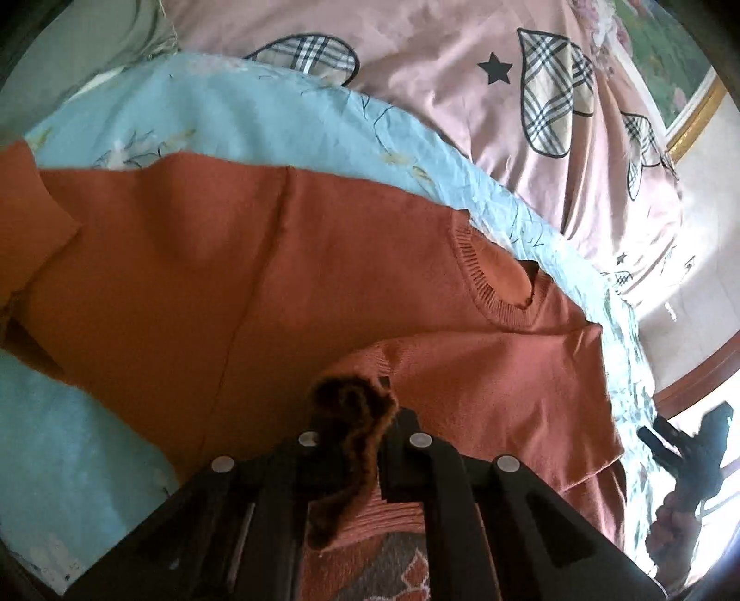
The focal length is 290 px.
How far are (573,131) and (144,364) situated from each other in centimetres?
54.9

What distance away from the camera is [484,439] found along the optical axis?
0.560 ft

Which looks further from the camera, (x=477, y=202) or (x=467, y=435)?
(x=477, y=202)

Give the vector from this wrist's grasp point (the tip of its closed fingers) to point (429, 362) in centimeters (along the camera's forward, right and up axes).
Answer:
(4.5, 4.1, 0.2)

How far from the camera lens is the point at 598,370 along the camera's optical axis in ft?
0.922

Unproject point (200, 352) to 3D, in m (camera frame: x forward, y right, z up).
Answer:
(0.116, -0.076, -0.020)

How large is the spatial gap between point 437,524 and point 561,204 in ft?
1.762

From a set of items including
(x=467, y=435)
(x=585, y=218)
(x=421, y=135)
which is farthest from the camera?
(x=585, y=218)

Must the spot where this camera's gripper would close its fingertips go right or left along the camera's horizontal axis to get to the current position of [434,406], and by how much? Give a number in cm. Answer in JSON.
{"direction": "right", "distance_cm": 4.2}

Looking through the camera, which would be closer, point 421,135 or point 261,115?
point 261,115

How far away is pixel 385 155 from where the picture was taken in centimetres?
25.8

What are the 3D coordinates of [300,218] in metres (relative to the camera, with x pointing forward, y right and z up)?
(0.170, -0.040, 0.058)

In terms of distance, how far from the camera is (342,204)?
0.638 feet

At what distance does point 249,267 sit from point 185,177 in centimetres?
7.3

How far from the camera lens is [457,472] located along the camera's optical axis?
0.065 meters

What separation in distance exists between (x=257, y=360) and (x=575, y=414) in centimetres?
31.2

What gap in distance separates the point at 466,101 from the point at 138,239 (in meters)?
0.391

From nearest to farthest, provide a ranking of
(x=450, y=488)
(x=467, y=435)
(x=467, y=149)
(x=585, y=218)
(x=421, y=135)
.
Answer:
(x=450, y=488) → (x=467, y=435) → (x=421, y=135) → (x=467, y=149) → (x=585, y=218)

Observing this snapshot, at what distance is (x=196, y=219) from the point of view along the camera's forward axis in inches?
5.08

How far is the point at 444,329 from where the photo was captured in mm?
198

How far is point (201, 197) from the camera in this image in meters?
0.134

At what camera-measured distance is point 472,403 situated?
0.180 metres

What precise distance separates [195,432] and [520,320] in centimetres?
28.4

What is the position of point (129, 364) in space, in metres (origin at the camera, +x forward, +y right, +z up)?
(0.096, -0.107, -0.024)

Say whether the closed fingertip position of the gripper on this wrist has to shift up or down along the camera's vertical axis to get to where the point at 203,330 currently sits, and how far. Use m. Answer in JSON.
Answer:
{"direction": "up", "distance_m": 0.025}

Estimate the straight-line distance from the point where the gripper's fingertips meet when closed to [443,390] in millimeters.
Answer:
67

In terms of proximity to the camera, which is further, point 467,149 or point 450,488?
point 467,149
